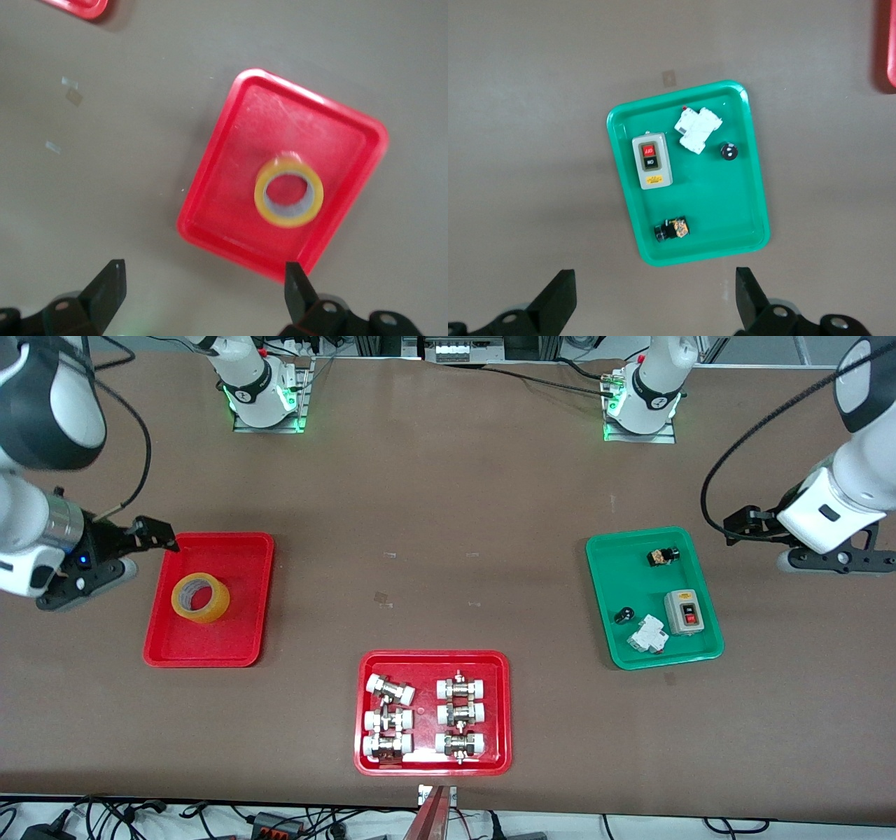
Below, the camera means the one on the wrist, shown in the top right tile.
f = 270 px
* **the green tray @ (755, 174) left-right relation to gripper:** right
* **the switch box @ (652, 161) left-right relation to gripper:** left
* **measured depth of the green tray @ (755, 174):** 50.2 centimetres
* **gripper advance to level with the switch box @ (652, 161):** 32.8 centimetres
